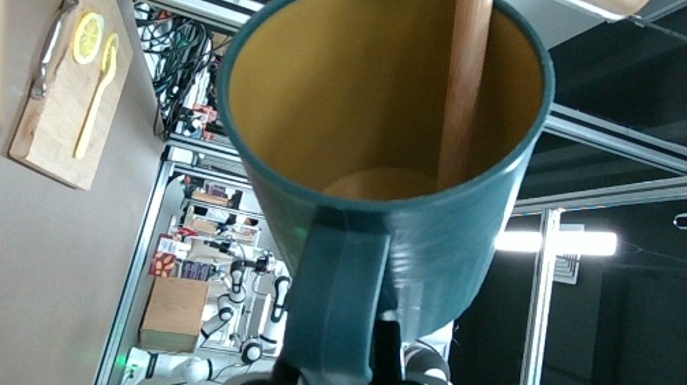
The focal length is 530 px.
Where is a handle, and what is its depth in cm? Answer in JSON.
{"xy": [335, 290], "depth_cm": 10.8}
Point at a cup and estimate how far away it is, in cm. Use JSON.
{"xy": [332, 78], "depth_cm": 16.9}
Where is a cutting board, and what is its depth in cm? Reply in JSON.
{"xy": [49, 129], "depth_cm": 56.9}
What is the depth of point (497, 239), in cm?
14.5
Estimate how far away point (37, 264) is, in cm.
71.8
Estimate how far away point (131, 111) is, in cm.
109.3
